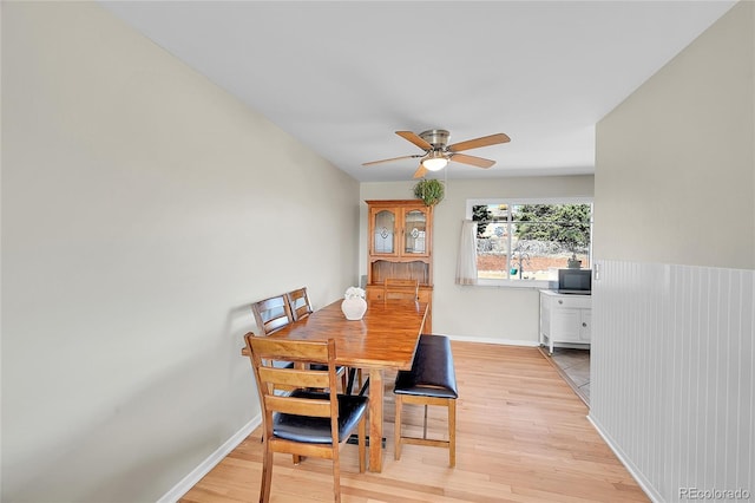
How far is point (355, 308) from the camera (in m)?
2.455
